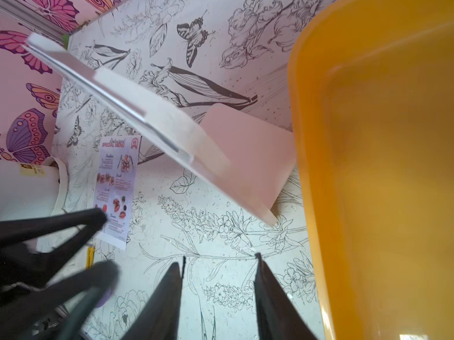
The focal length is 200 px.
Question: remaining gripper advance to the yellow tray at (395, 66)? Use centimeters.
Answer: Roughly 15.2 centimeters.

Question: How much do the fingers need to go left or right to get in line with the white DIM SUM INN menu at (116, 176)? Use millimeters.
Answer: Left: 216 millimeters.

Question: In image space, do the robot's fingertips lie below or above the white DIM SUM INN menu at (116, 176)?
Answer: Below.

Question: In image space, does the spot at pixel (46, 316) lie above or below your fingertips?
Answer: Below.

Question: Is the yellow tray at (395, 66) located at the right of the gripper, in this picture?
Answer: Yep.

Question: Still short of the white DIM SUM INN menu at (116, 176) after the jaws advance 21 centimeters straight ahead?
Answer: Yep.

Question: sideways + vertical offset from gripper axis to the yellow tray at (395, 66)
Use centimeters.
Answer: Right: 17.5 centimeters / up: 8.1 centimeters.

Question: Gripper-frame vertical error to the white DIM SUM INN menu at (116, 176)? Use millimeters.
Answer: Down: 121 millimeters.

